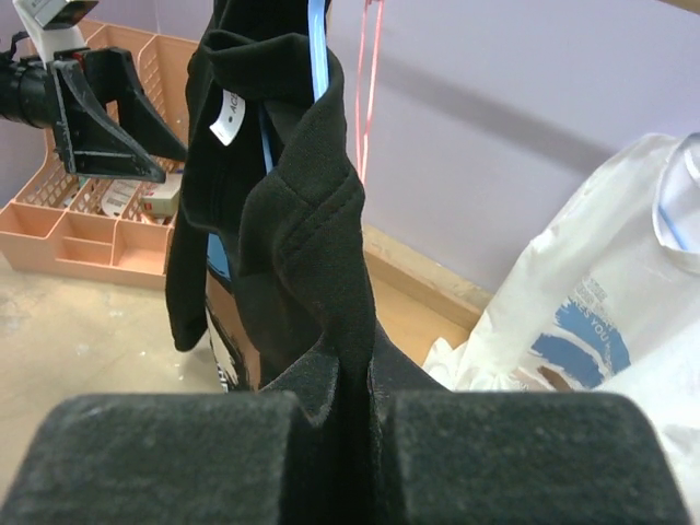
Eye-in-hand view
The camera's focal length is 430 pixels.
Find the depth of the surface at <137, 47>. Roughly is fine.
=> The depth is 0.71 metres.
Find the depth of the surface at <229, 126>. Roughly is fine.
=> The depth is 0.18 metres.
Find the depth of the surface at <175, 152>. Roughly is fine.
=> The depth is 0.46 metres.
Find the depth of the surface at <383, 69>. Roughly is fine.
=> The depth is 0.71 metres.
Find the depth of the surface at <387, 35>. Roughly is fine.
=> The depth is 0.67 metres.
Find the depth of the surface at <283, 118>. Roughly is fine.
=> The depth is 0.15 metres.
